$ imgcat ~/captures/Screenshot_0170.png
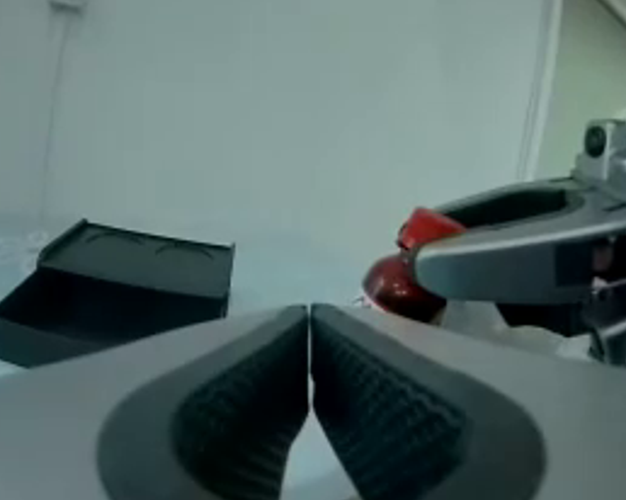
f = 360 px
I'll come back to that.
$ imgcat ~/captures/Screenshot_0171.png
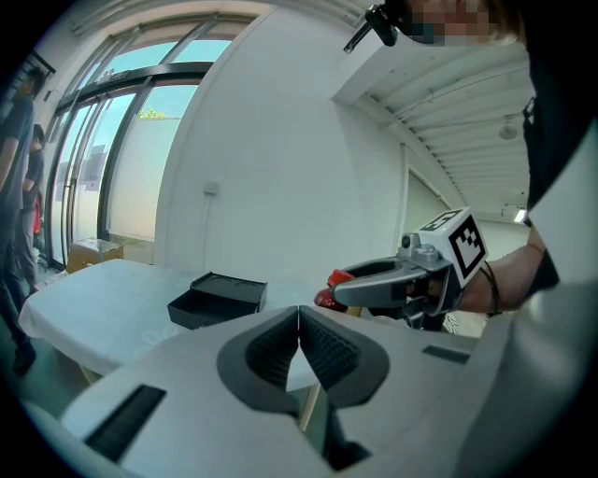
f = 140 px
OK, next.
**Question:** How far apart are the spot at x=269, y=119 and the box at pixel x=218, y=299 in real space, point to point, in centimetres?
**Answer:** 123.9 cm.

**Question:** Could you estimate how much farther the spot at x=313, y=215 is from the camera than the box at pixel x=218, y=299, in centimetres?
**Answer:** 71.8 cm.

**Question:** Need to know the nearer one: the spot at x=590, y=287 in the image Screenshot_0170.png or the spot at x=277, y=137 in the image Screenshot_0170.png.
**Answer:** The spot at x=590, y=287 in the image Screenshot_0170.png.

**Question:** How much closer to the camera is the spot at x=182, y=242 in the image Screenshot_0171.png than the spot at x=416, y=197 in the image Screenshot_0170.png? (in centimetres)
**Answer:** 55.6 cm.

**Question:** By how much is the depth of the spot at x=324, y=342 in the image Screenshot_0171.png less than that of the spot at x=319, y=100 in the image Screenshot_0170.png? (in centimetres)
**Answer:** 97.8 cm.

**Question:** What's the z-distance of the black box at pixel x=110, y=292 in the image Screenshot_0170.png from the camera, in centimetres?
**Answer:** 43.9 cm.

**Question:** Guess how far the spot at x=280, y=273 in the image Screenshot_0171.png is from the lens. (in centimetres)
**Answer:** 107.3 cm.

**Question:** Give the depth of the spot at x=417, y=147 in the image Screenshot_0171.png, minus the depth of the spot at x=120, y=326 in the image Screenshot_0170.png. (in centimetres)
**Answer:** 102.5 cm.

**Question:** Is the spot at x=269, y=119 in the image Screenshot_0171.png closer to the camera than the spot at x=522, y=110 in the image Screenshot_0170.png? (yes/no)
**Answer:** Yes.

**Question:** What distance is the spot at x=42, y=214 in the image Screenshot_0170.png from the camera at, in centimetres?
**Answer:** 87.5 cm.

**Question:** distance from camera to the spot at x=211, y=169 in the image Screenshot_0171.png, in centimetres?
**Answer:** 83.3 cm.

